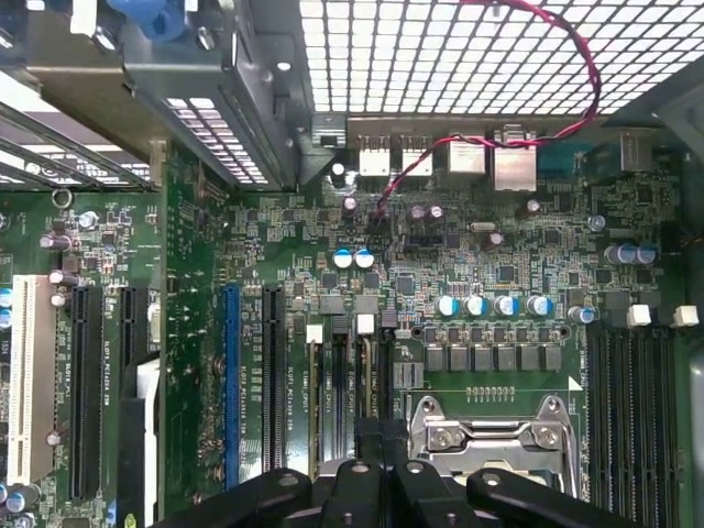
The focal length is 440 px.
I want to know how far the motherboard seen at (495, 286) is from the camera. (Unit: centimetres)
19.5 centimetres.
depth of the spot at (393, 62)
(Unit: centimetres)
12.4 centimetres.
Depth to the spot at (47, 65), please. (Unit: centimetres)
8.7 centimetres.
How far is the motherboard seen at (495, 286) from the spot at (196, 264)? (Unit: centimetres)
12.7 centimetres.
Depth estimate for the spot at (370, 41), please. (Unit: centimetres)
11.3 centimetres.
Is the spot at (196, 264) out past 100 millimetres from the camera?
Yes.
